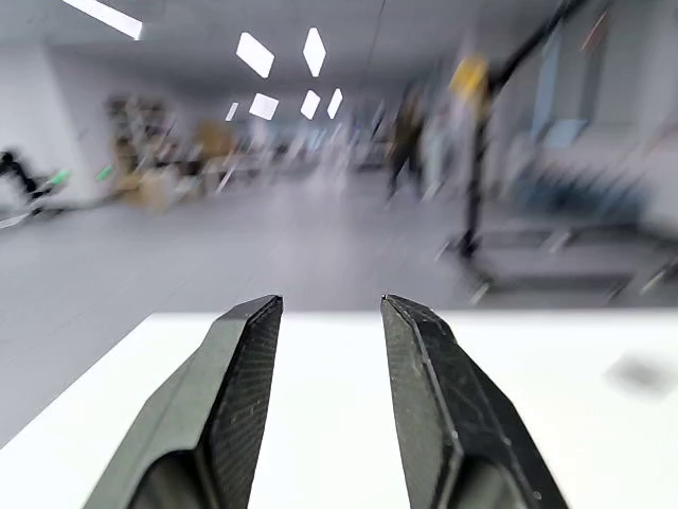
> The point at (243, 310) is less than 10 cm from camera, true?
yep
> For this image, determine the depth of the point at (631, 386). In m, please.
I'd estimate 0.372 m.
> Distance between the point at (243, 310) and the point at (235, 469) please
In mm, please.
Roughly 33 mm.
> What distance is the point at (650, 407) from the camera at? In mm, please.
Maybe 341 mm.
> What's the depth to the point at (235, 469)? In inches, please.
Its depth is about 2.4 in.
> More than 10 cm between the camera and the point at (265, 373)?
nope
